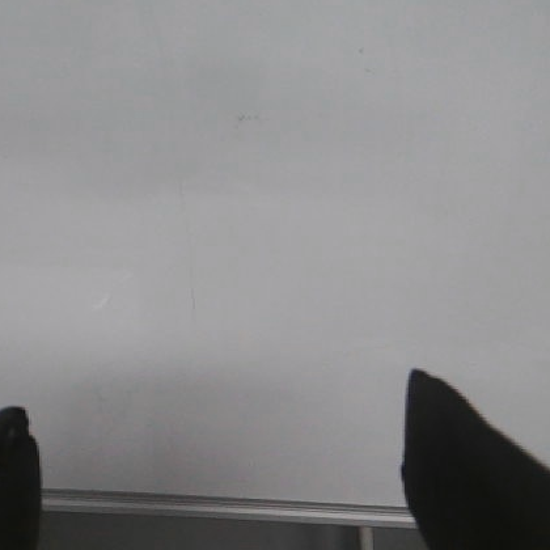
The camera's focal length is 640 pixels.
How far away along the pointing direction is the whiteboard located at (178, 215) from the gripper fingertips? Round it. Something like 8 in.
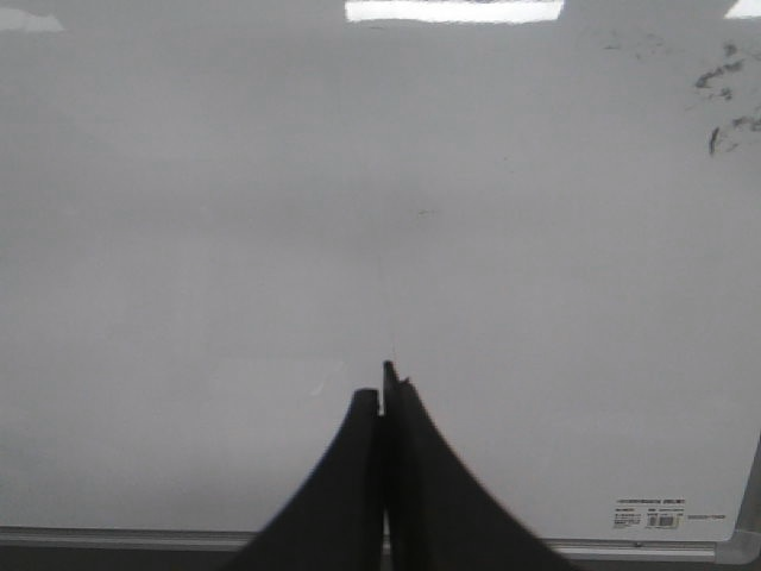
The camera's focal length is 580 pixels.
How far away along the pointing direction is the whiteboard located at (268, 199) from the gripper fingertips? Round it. Something like 9 in.
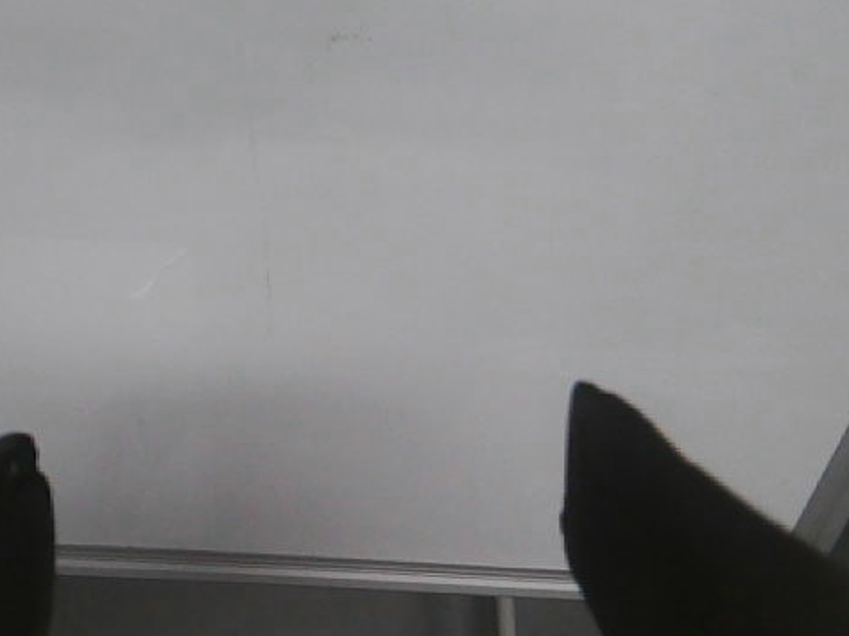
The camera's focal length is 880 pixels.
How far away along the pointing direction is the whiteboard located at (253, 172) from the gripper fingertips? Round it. Something like 8 in.
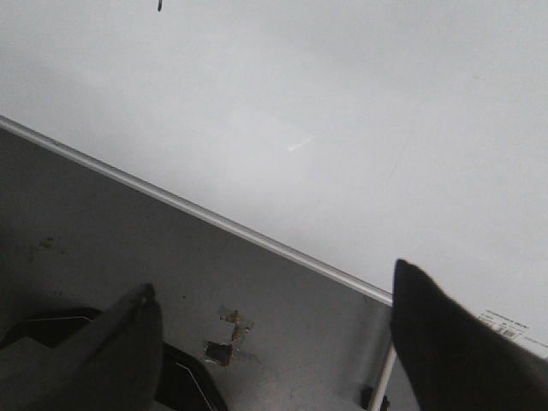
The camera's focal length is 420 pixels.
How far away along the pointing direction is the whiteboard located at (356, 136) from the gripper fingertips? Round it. Something like 10 in.
